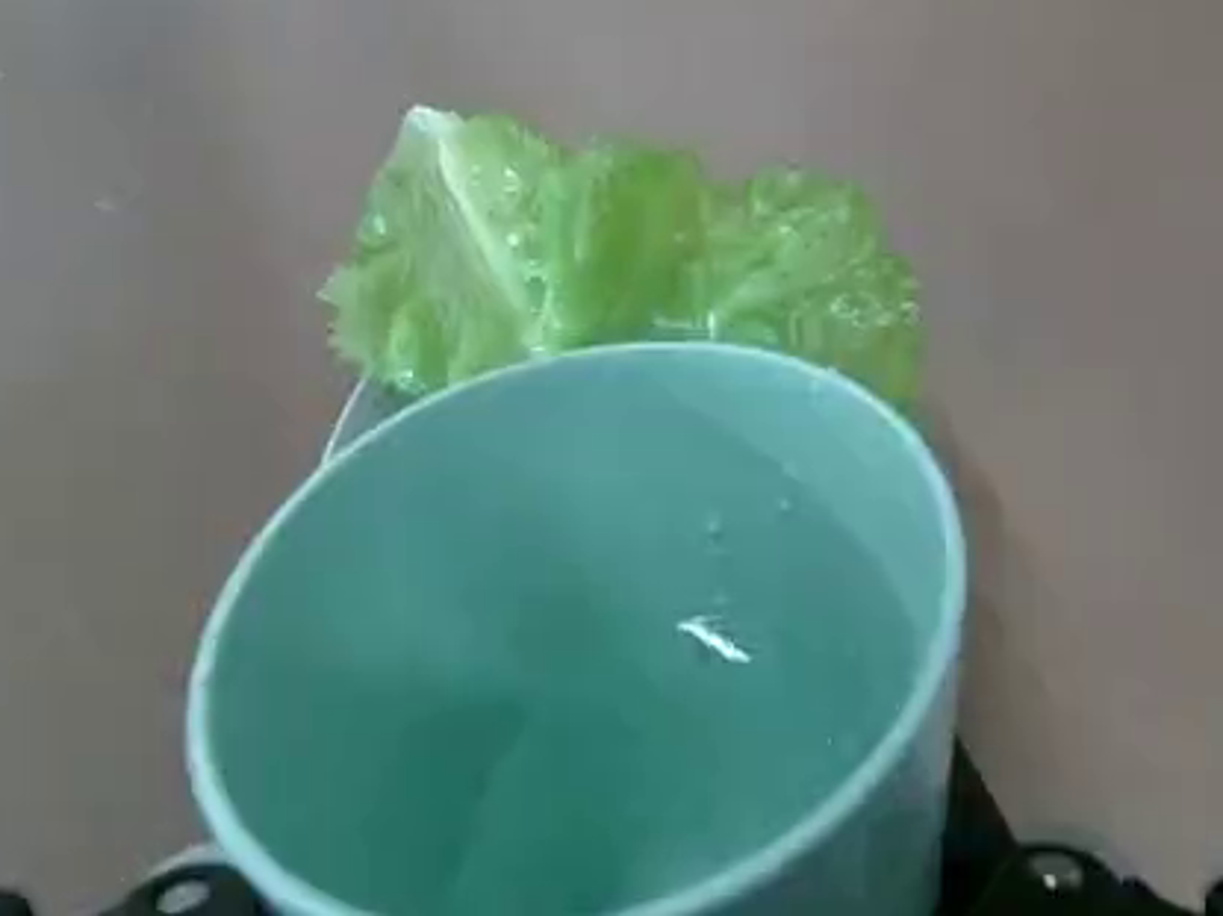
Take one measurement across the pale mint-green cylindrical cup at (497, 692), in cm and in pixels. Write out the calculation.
Physical span: about 6.9 cm
Edges: (190, 692), (953, 692)
Span in the image = 953 - 190 = 763 px
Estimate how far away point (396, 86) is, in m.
0.391
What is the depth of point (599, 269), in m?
0.240
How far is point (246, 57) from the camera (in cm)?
42.2
